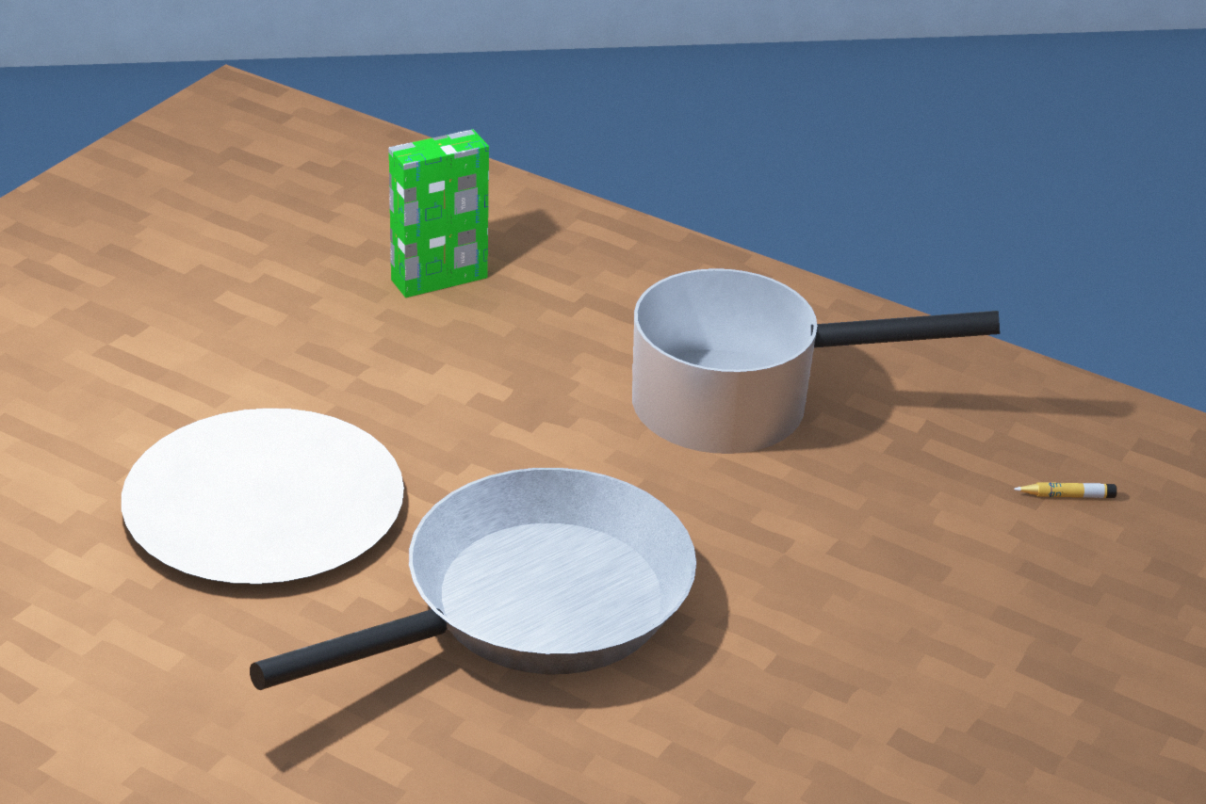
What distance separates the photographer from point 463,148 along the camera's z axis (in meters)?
2.191

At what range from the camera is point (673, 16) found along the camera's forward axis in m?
4.336

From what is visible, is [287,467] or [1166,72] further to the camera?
[1166,72]

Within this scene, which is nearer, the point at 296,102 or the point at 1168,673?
the point at 1168,673

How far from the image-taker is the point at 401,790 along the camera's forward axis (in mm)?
1711

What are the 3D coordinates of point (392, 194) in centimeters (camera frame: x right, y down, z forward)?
(-20.8, -20.5, 221.1)

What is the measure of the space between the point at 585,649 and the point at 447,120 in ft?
8.006

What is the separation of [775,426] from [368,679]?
18.89 inches

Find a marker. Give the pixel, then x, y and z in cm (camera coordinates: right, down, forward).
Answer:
[1070, 490], at (42.4, 8.0, 202.8)

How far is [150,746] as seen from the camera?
5.701 ft

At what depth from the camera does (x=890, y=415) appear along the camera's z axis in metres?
2.127

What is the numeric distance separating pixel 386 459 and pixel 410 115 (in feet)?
7.137

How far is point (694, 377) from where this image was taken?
202.1 cm

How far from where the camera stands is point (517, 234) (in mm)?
2359

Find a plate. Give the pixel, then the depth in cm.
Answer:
[262, 495], 198.5 cm

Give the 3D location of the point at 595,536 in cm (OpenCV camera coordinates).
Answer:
(-0.6, 11.7, 195.9)

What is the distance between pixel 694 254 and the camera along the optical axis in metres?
2.342

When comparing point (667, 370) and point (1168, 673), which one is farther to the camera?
point (667, 370)

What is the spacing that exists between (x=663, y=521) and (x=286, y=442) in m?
0.366
